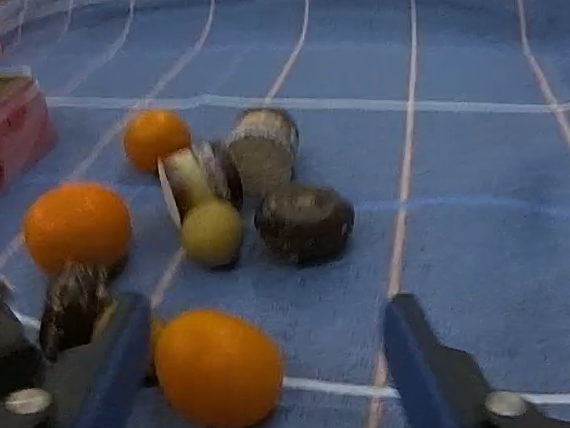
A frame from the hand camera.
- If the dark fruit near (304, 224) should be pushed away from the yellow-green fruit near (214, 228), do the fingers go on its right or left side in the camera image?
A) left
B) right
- A
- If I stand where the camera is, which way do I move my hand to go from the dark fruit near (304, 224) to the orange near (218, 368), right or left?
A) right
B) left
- B
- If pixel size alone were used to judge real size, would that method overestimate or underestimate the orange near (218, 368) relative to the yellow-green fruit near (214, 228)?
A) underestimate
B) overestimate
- B
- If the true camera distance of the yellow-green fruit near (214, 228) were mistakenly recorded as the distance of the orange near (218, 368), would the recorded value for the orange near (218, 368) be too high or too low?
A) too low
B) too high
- B
